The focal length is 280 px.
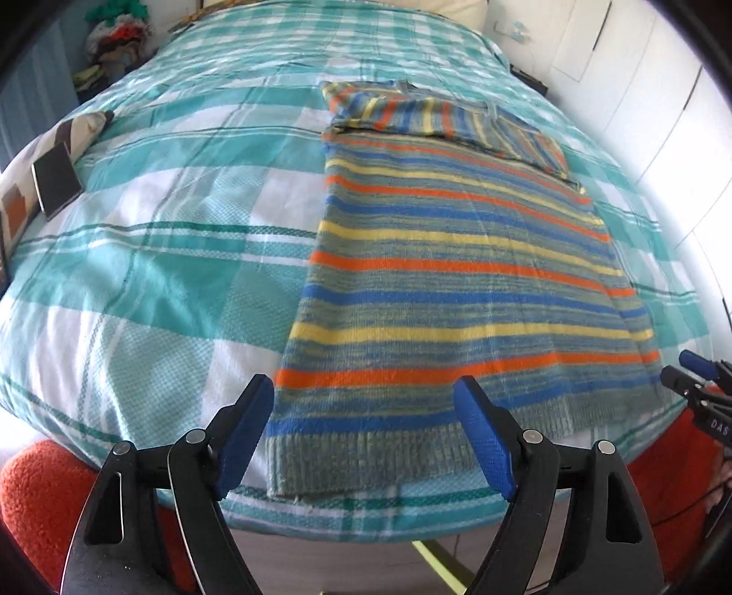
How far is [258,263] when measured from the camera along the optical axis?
0.601 feet

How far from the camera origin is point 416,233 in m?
0.205

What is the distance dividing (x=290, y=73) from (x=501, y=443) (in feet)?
1.999

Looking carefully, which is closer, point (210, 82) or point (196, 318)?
point (196, 318)

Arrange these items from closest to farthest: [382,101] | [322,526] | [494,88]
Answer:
[322,526] < [382,101] < [494,88]

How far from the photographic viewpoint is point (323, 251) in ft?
0.607

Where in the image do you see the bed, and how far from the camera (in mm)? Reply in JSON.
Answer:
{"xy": [151, 283], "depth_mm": 164}

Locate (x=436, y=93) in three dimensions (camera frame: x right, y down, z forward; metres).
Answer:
(0.132, -0.370, 0.383)

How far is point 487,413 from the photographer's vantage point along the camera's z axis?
82 millimetres

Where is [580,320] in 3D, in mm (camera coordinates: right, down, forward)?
(184, 14, 186)

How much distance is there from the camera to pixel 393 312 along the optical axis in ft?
0.557

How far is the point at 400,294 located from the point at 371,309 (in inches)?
0.88

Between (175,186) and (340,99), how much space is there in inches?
9.95

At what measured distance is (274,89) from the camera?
33.0cm

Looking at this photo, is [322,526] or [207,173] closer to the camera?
[322,526]

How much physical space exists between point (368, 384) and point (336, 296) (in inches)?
2.21

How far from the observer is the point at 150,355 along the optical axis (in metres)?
0.139

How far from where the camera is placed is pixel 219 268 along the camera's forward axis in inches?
6.94
